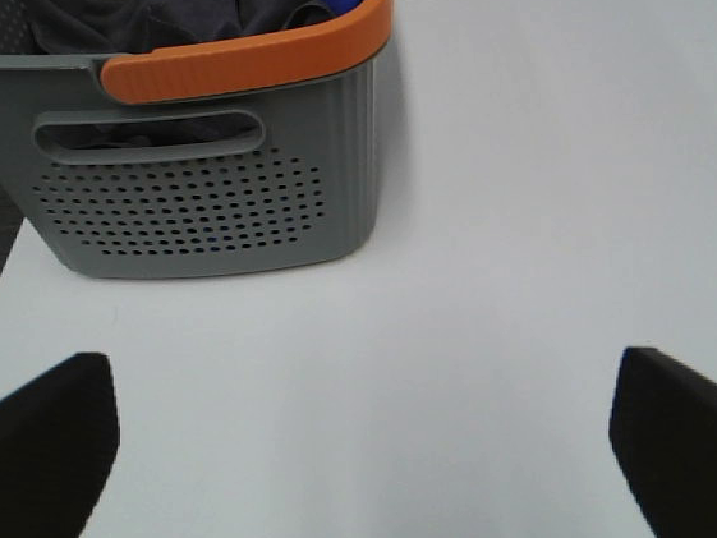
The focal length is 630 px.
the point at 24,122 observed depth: 32.7 cm
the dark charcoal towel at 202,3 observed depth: 53.7 cm
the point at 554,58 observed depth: 59.4 cm
